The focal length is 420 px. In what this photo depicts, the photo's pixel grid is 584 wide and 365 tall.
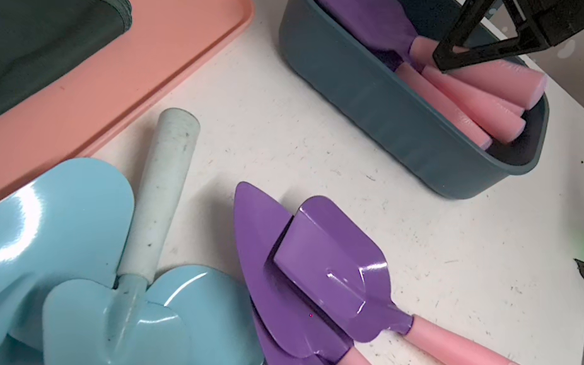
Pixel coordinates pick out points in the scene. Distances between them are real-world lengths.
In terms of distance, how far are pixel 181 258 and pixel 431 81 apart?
0.26 metres

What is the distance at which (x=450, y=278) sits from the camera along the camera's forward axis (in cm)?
32.5

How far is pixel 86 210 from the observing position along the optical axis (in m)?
0.22

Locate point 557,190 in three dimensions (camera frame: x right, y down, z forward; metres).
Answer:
(0.288, 0.010, 0.449)

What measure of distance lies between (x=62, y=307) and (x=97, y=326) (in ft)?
0.05

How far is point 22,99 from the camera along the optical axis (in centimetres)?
25.7

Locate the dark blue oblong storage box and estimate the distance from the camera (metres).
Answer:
[366,101], 0.338 metres

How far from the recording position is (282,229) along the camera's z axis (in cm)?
26.0

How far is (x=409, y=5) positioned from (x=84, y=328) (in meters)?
0.40

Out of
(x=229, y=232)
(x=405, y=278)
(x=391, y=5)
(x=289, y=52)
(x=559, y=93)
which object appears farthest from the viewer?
(x=559, y=93)

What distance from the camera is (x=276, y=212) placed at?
26.3 cm

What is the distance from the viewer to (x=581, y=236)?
426mm

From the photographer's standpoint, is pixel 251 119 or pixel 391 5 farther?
pixel 391 5

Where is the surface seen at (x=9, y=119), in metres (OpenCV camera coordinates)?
(-0.159, -0.032, 0.251)

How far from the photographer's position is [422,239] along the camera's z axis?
0.33 meters

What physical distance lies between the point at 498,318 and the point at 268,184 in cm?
20.6

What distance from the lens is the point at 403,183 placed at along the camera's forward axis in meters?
0.36

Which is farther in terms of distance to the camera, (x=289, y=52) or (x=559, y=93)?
(x=559, y=93)
